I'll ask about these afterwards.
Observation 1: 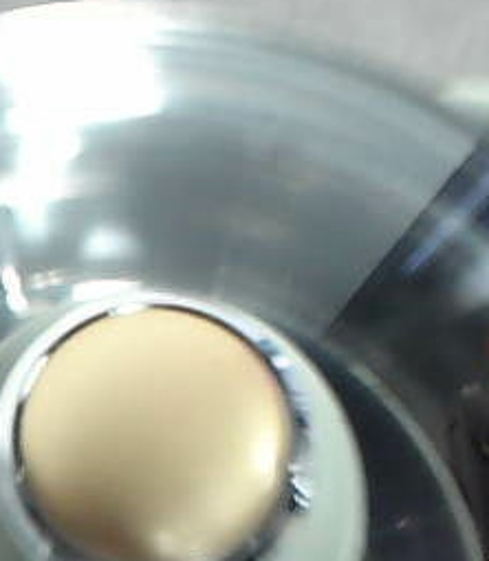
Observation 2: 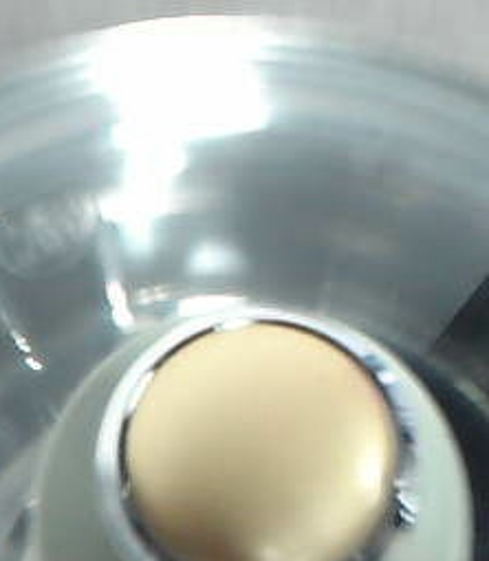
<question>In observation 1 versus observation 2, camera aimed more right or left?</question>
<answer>right</answer>
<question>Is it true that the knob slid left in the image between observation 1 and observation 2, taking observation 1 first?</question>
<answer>no</answer>
